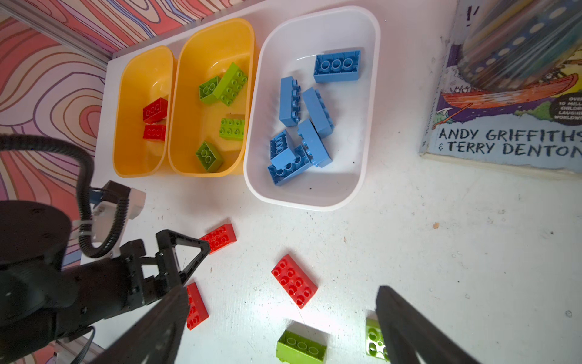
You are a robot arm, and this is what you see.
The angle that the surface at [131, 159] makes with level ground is 86 degrees.
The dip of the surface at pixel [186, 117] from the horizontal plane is 84 degrees.
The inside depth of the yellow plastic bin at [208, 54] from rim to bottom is 0.063 m.
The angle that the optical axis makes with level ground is 68 degrees.
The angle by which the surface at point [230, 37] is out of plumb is 5 degrees.
